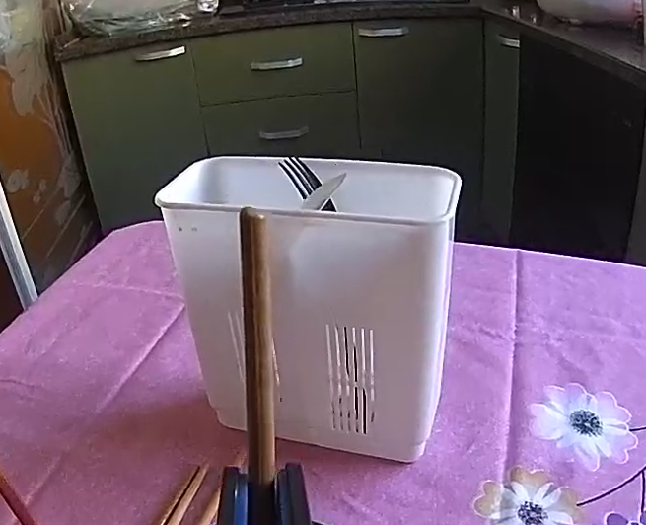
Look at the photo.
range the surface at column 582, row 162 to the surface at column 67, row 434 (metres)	1.17
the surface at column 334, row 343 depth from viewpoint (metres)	0.30
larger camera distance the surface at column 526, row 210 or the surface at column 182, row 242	surface at column 526, row 210
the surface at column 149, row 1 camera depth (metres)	1.69
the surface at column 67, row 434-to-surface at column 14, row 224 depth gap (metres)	0.98
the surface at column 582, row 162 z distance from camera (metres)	1.22
